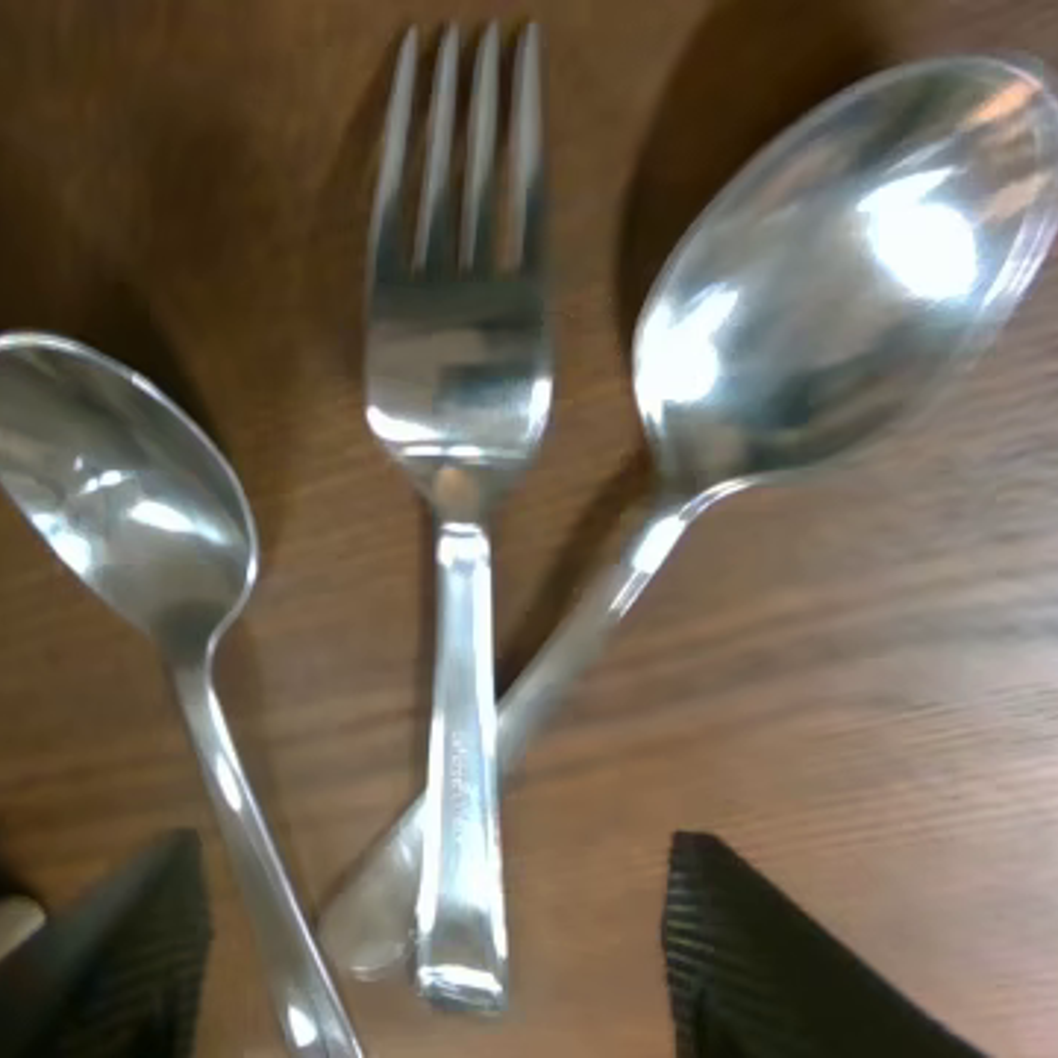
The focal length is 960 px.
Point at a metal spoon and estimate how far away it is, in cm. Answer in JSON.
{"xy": [853, 265], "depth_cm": 12.0}
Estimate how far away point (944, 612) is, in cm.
15.3
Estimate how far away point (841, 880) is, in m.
0.176
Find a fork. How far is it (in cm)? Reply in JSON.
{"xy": [462, 371], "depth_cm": 13.8}
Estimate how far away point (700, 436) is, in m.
0.136
